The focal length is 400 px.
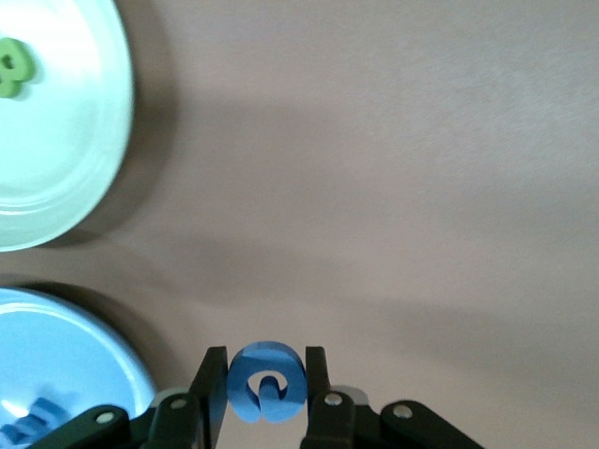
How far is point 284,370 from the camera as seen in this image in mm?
146

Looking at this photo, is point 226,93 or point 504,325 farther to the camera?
point 504,325

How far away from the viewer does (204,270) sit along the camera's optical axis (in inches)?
9.91

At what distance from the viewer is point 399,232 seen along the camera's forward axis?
23.6 centimetres

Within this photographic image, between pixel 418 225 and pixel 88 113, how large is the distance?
20.2 centimetres

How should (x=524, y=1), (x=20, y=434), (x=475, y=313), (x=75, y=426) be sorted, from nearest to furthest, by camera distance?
(x=75, y=426) → (x=524, y=1) → (x=475, y=313) → (x=20, y=434)

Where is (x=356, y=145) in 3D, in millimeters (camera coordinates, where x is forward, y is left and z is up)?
(224, -32, 44)

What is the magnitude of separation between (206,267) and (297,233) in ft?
0.203

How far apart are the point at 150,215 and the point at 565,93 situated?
0.798 feet

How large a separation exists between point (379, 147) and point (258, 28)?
0.302 feet

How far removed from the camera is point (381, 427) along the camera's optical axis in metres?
0.109

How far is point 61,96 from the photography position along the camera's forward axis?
0.740 feet

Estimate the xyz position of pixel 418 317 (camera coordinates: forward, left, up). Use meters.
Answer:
(0.251, -0.074, -0.058)

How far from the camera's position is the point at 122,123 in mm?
212

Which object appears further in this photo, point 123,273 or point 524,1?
point 123,273

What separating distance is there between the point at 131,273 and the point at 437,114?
209 millimetres

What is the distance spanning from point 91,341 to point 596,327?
32.1 cm

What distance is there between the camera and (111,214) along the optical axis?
0.807 ft

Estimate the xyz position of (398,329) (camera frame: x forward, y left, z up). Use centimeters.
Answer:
(25.3, -6.2, -6.6)

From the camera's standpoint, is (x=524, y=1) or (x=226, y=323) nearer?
(x=524, y=1)

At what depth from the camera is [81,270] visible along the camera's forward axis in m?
0.258

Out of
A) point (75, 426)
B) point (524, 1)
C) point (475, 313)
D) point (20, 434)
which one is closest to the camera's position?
point (75, 426)

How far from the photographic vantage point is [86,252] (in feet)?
0.833
